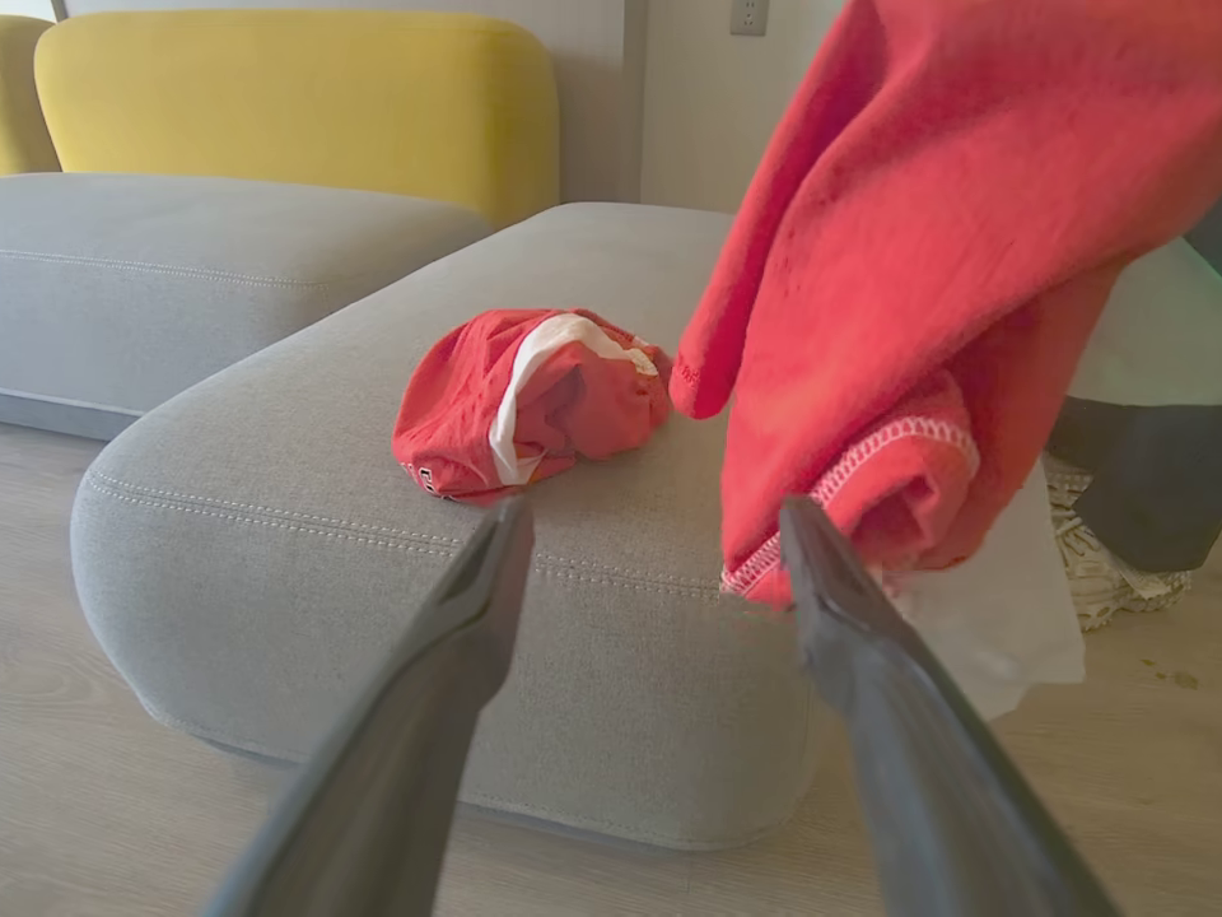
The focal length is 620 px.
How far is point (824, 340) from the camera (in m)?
0.162
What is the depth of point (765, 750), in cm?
39.3
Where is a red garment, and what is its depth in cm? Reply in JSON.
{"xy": [540, 386], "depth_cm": 33.3}
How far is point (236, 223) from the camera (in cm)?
86.6
